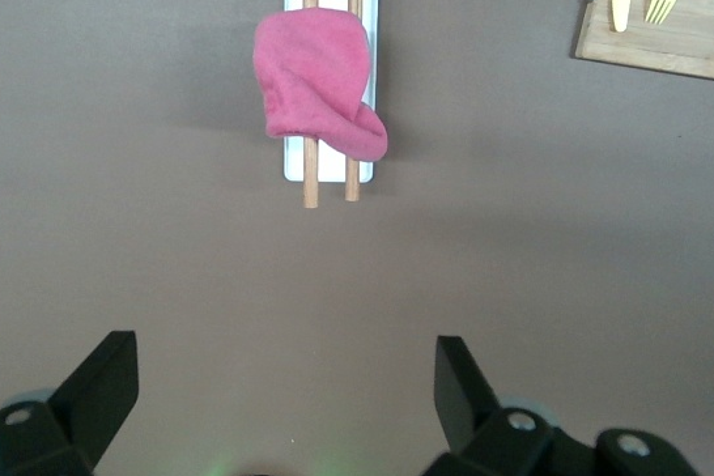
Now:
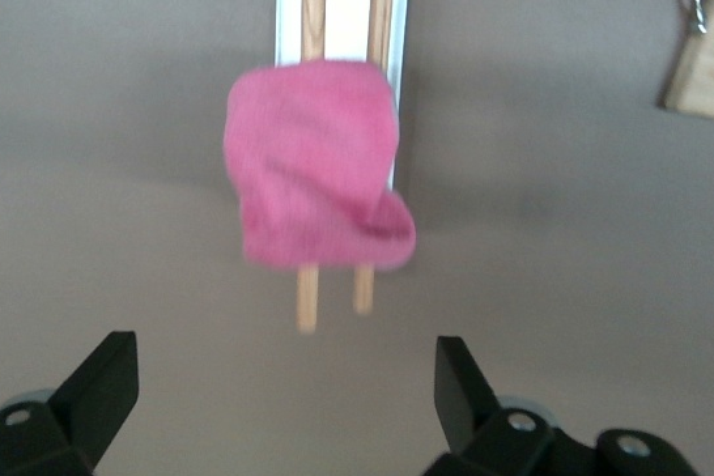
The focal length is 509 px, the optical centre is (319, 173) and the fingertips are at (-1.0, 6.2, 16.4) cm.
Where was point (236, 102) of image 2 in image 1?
[260, 32]
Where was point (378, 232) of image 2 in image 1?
[358, 125]
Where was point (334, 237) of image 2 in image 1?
[327, 118]
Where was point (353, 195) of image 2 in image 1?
[340, 98]
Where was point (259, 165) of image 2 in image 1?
[277, 68]
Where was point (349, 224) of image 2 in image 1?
[338, 115]
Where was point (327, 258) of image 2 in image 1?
[322, 130]
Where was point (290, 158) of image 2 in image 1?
[297, 68]
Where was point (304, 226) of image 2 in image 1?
[306, 107]
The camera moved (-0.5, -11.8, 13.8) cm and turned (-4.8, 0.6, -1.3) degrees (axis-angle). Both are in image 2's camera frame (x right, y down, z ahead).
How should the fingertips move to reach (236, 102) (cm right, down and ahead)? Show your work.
Same point in image 1: (260, 32)
Lens distortion: small
Corrected for the turn = (260, 32) rotated by (4.8, -0.6, 1.3) degrees = (257, -17)
Disparity in y = -17 - 102 = -119 px
Pixels from centre = -17 - 173 = -190 px
Depth = (focal length × move down - pixels from centre × move ahead) / disparity = (509 × (-11.8) - (-190) × 13.8) / (-119) = (-6006.2 - (-2622)) / (-119) = -3384.2 / (-119) = 28.4 cm
Right of the camera = (x - centre x) × depth / focal length = (236 - 319) × 28.4 / 509 = -4.6 cm
Down from the camera = (y - centre y) × depth / focal length = (102 - 173) × 28.4 / 509 = -4.0 cm
Offset = (right, down, depth) - fingertips = (-4.6, -4.0, 28.4) - (-1.0, 6.2, 16.4) = (-3.6, -10.2, 12.0) cm
Between the fingers? no
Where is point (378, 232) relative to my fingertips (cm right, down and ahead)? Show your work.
Same point in image 1: (358, 125)
Lens distortion: small
Corrected for the turn = (358, 125) rotated by (4.8, -0.6, 1.3) degrees = (355, 82)
Disparity in y = 82 - 232 = -150 px
Pixels from centre = 82 - 173 = -91 px
Depth = (focal length × move down - pixels from centre × move ahead) / disparity = (509 × (-11.8) - (-91) × 13.8) / (-150) = (-6006.2 - (-1255.8)) / (-150) = -4750.4 / (-150) = 31.7 cm
Right of the camera = (x - centre x) × depth / focal length = (378 - 319) × 31.7 / 509 = 3.7 cm
Down from the camera = (y - centre y) × depth / focal length = (232 - 173) × 31.7 / 509 = 3.7 cm
Offset = (right, down, depth) - fingertips = (3.7, 3.7, 31.7) - (-1.0, 6.2, 16.4) = (4.7, -2.5, 15.3) cm
Between the fingers? no
